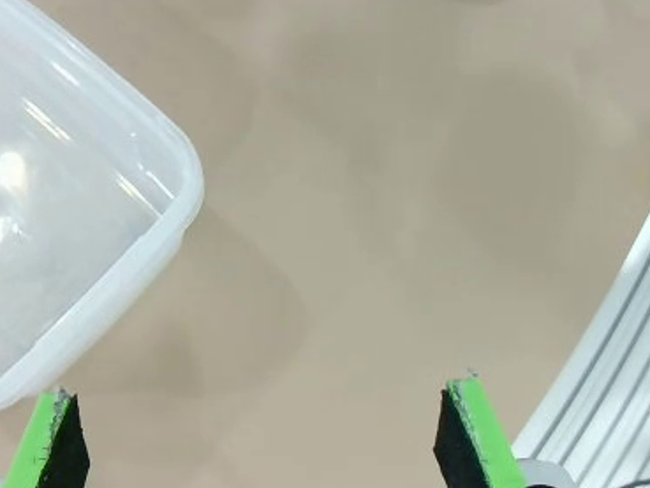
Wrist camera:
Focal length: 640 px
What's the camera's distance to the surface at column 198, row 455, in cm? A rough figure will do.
~41 centimetres
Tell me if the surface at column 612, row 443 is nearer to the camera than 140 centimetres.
Yes
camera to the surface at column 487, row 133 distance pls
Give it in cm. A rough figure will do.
~53 centimetres
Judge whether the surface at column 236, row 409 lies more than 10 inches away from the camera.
Yes
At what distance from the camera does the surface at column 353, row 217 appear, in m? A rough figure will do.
~0.49 metres
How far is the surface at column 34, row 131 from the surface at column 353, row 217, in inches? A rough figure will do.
~10 inches
